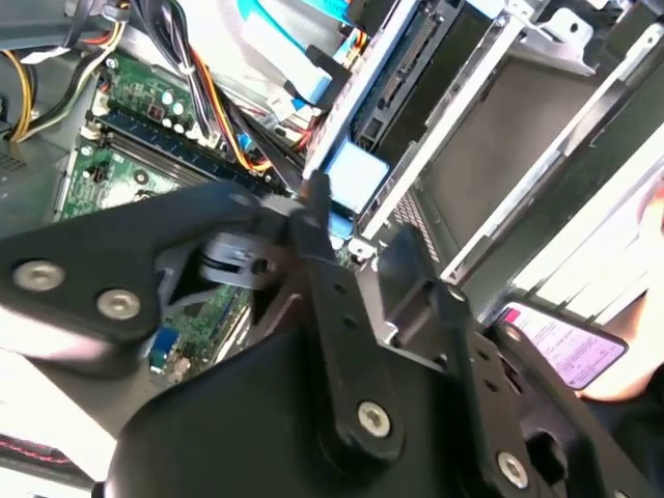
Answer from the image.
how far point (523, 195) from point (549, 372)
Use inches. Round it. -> 4
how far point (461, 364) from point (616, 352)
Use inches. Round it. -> 18
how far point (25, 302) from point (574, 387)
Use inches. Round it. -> 21
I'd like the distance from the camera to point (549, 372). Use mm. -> 105
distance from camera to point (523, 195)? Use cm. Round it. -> 17
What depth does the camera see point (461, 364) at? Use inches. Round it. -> 3
